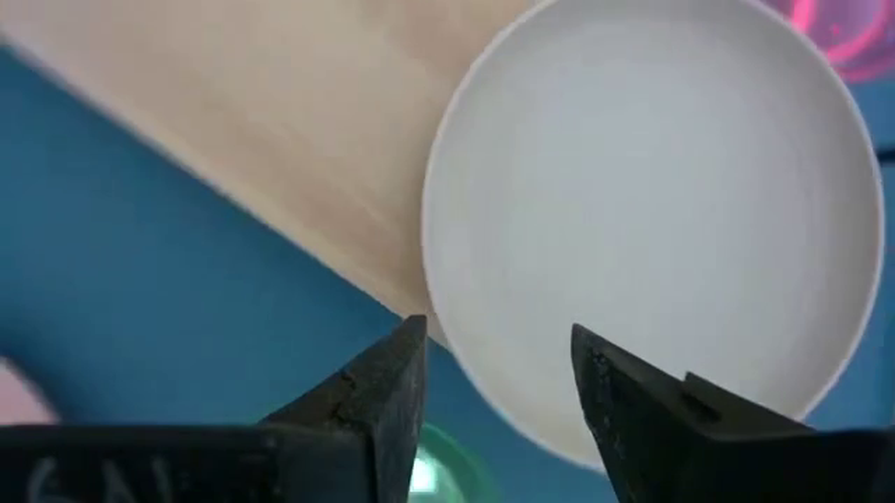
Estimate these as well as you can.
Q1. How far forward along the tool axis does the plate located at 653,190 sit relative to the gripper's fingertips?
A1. 11.7 cm.

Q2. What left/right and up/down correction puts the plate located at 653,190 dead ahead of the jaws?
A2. 8.8 cm right and 0.8 cm up, roughly.

